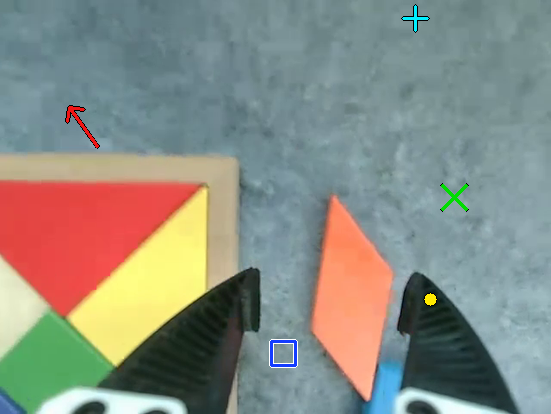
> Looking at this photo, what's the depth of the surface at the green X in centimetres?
14.6
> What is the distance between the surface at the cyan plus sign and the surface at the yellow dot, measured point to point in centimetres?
10.2
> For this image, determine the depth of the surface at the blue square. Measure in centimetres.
15.0
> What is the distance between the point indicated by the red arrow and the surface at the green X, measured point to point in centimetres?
14.9
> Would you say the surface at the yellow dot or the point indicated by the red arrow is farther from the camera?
point indicated by the red arrow
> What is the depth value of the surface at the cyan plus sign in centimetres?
14.3
